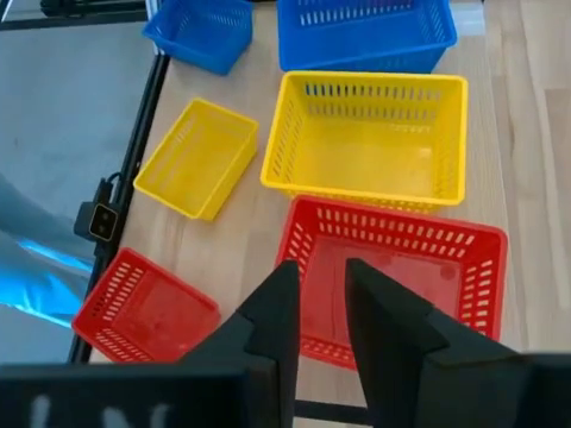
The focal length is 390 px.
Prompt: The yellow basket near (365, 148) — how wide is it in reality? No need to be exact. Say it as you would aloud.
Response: one hundred forty-nine millimetres

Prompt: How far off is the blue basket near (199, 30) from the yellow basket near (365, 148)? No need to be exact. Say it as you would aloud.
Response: four hundred fifty-four millimetres

